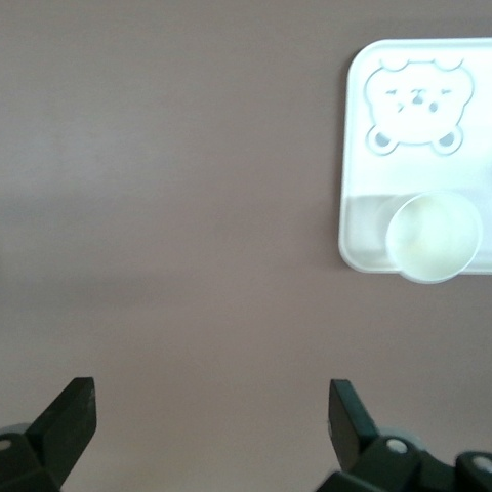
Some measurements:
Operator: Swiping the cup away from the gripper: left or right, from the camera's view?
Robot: Right
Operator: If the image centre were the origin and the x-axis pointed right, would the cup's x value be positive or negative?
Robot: Positive
